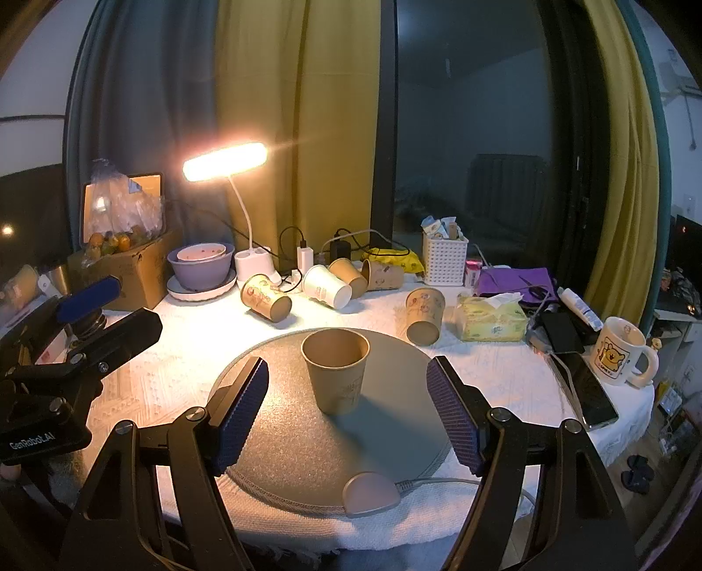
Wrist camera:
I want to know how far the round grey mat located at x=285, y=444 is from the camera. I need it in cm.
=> 24.7
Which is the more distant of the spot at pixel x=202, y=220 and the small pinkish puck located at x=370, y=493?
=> spot at pixel x=202, y=220
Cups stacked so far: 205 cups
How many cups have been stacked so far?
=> 205 cups.
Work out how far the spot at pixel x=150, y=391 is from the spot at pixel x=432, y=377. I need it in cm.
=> 37.4
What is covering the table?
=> A white cloth.
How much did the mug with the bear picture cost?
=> The photo can't tell that.
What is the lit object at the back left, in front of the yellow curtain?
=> A desk lamp.
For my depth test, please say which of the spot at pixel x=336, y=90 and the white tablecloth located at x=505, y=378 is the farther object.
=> spot at pixel x=336, y=90
